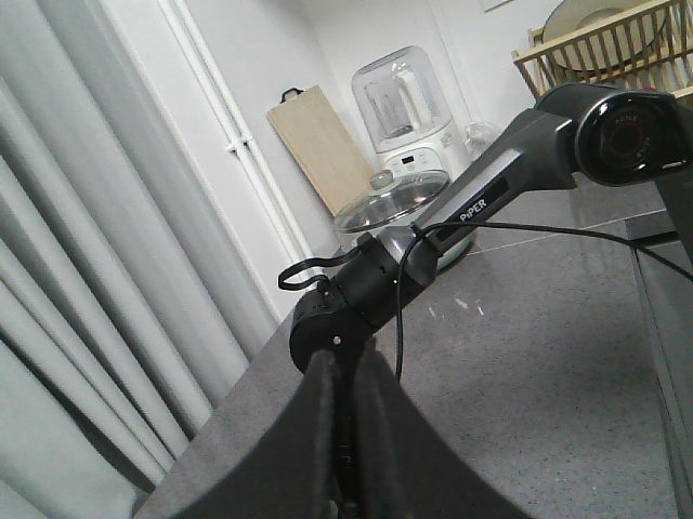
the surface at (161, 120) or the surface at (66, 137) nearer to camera the surface at (66, 137)
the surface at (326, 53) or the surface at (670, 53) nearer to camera the surface at (670, 53)
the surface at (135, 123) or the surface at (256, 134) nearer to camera the surface at (135, 123)
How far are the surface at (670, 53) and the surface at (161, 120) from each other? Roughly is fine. 93 cm
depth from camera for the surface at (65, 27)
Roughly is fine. 81 cm
